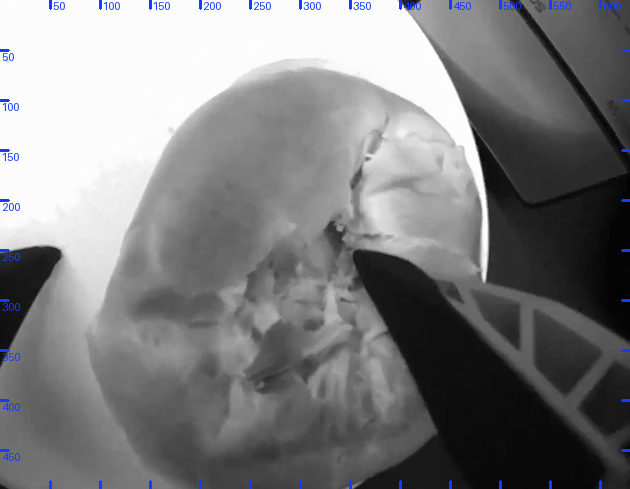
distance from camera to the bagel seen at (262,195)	11.3 cm.
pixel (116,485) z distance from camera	11.0 cm.
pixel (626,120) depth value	16.0 cm.
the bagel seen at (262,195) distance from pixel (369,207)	2.6 cm.
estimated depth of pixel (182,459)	10.3 cm.
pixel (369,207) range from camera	12.4 cm.
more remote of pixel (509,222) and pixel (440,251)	Pixel (509,222).
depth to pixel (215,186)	11.0 cm.
